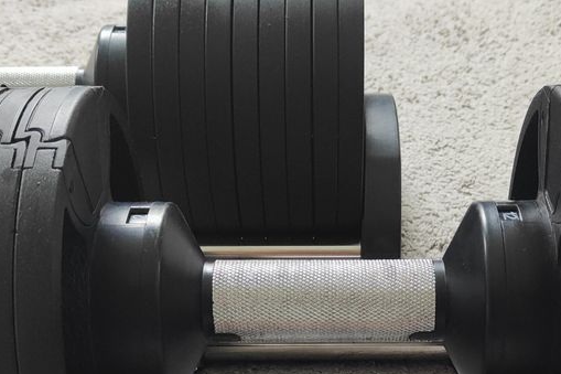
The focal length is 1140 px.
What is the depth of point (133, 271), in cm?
47.4
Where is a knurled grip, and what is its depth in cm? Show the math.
Position in the image: (322, 299)
Edge pixels: (212, 299), (434, 299)
Size in the image = 434 − 212 = 222 px
Real size ≈ 10.0 cm
Distance = focal length × real size ÷ size in the image = 1140 × 10.0 ÷ 222 = 51.4 cm
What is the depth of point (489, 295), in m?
0.470
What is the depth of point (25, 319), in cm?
42.8
